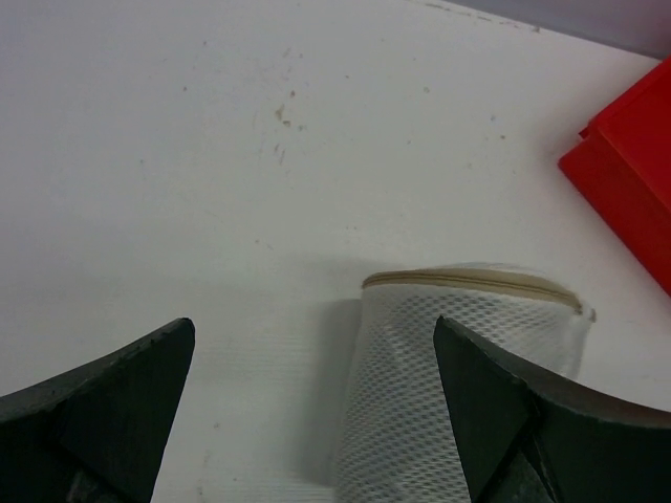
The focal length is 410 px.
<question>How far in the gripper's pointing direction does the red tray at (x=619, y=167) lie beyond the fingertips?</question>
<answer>275 millimeters</answer>
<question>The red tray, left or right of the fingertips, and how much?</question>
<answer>Right by 306 millimeters</answer>
